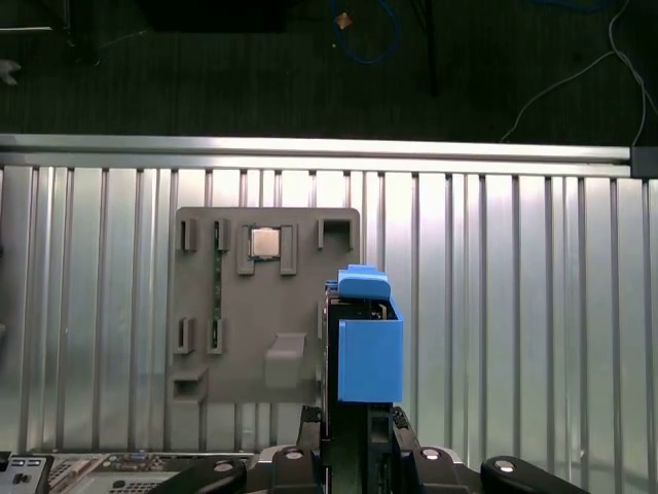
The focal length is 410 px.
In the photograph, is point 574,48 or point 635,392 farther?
point 574,48

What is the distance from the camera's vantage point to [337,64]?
1.301 metres

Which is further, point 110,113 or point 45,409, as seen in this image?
point 110,113

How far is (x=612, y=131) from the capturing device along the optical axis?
1.332 m

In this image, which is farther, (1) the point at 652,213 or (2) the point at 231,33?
(2) the point at 231,33

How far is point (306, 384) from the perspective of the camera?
17.04 inches

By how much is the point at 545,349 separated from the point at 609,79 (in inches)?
51.25

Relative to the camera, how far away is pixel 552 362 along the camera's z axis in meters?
0.469

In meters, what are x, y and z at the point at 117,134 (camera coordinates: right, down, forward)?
(-0.668, -0.371, 1.275)

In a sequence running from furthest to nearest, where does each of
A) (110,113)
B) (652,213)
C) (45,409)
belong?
(110,113)
(652,213)
(45,409)

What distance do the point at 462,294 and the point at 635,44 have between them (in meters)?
1.447

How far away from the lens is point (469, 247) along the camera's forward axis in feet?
1.548

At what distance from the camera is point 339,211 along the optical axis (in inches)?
18.05

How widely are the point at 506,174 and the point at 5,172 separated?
0.576 metres

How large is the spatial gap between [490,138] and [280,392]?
1164 mm

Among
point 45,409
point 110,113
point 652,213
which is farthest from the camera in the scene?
point 110,113

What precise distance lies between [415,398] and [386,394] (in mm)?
370

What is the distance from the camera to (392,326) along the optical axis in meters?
0.126

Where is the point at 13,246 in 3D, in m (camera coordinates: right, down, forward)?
(-0.355, -0.006, 0.453)

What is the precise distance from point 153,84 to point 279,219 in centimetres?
108.5

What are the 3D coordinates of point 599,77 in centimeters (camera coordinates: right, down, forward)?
(90.3, -57.9, 134.0)

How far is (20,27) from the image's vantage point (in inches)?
46.78

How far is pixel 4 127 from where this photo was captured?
4.156 ft
